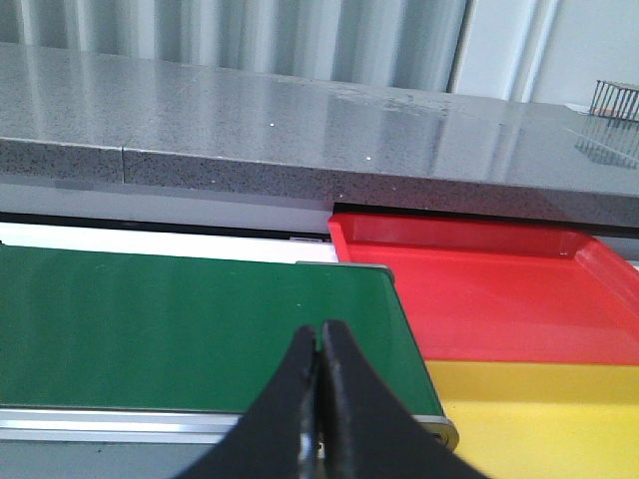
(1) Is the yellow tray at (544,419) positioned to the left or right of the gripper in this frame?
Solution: right
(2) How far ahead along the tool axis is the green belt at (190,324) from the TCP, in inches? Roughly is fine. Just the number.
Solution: 6
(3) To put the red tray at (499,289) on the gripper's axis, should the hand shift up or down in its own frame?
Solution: down
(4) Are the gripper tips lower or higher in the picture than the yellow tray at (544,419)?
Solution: higher
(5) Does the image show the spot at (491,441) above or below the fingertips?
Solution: below
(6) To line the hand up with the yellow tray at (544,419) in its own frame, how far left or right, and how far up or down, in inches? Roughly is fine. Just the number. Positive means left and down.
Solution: -6, 7
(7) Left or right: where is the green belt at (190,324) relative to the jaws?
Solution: left
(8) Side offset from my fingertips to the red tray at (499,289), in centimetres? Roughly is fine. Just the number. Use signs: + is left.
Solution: -19
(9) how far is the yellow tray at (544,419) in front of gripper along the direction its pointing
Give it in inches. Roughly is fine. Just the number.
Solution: 7
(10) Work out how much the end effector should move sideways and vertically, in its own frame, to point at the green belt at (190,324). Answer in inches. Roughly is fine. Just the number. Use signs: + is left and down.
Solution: 3, 4
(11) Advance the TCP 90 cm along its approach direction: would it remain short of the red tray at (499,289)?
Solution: no
